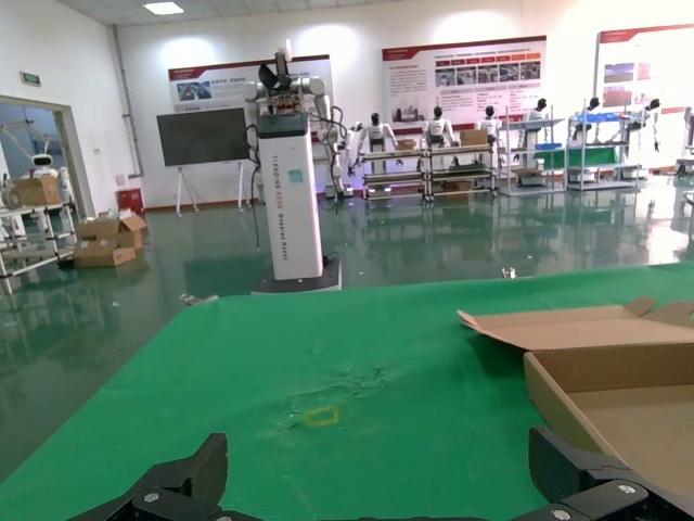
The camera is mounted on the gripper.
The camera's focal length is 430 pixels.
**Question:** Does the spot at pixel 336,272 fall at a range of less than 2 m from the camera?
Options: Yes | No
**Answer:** No

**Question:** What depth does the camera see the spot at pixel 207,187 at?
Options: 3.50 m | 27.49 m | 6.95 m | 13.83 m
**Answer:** 6.95 m

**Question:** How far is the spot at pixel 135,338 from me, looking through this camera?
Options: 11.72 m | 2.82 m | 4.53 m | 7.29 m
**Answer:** 2.82 m

